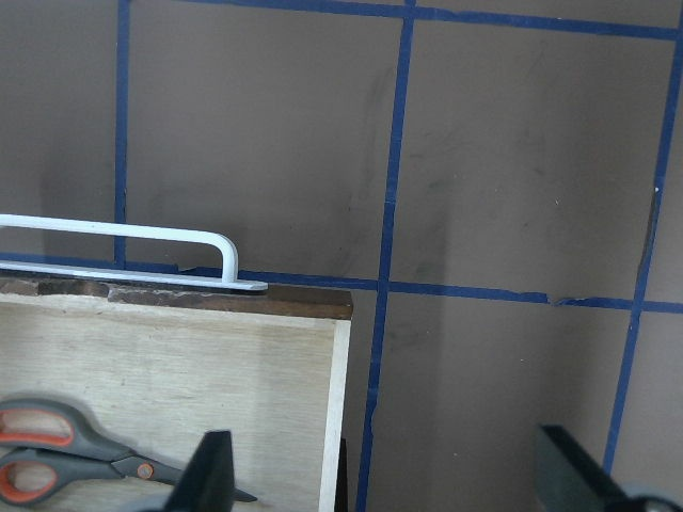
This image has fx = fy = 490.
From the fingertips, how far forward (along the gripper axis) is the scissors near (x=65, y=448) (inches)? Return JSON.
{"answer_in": 6.9}

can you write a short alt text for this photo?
a robot gripper's view of a wooden piece with a white handle and some items on it, next to a grid of blue lines.

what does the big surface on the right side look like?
it's a plain grey-brown surface marked into a grid with blue tape.

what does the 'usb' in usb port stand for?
universal serial bus

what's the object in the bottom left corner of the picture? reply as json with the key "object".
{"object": "scissors"}

